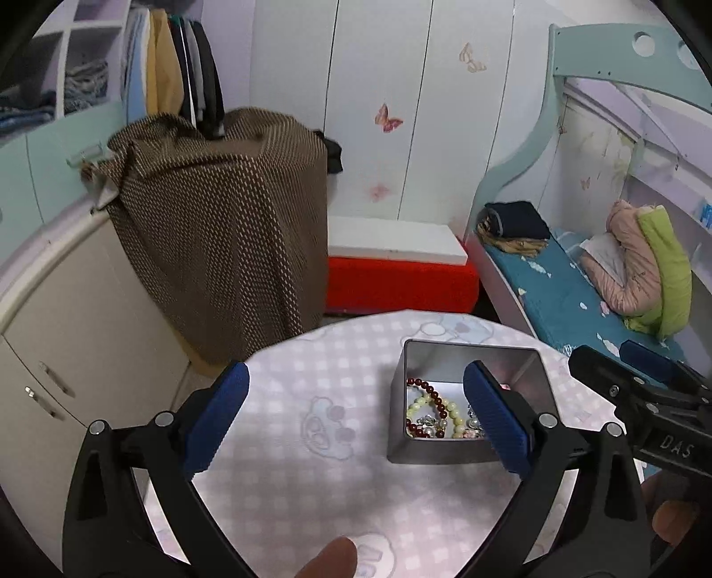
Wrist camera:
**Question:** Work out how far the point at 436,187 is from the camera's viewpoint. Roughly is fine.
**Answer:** 123cm

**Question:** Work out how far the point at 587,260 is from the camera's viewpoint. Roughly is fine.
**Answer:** 101cm

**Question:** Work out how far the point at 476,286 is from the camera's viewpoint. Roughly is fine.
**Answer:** 115cm

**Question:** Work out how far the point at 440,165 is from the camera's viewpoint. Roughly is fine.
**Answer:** 116cm

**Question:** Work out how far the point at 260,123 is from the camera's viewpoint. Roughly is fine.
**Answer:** 80cm

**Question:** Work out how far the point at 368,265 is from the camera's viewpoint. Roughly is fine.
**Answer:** 109cm

